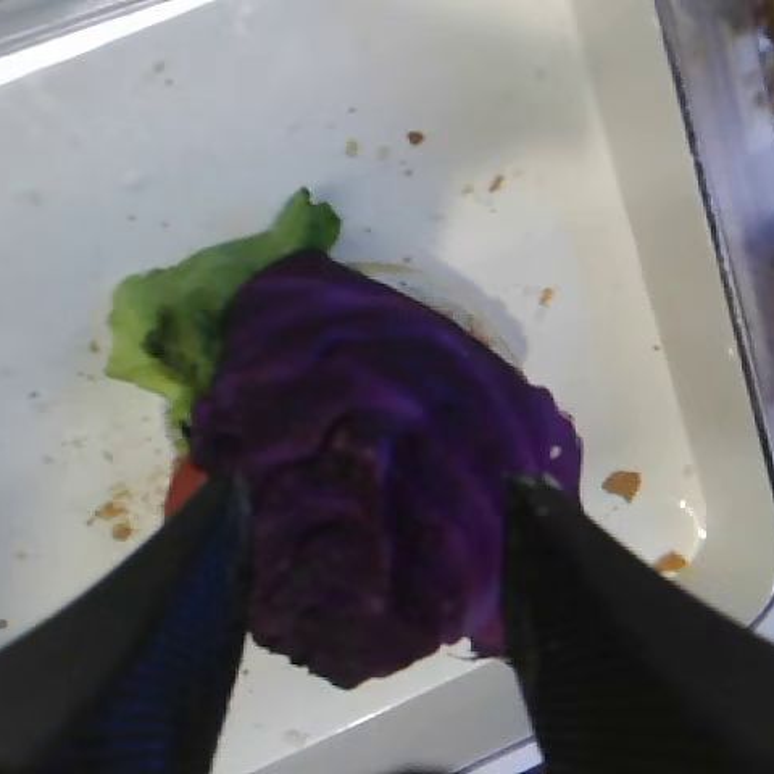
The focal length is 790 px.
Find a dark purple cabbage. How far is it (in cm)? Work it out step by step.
Pixel: (376, 428)
Edges: (275, 651), (447, 320)
Apparent span = √((447 − 275)² + (651 − 320)²) = 373 px
Actual span ≈ 7.9 cm
Depth = focal length × actual span / apparent span = 790 × 7.9 / 373 = 16.7 cm
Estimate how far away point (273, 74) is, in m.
0.188
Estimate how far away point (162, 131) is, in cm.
18.7
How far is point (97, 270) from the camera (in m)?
0.193
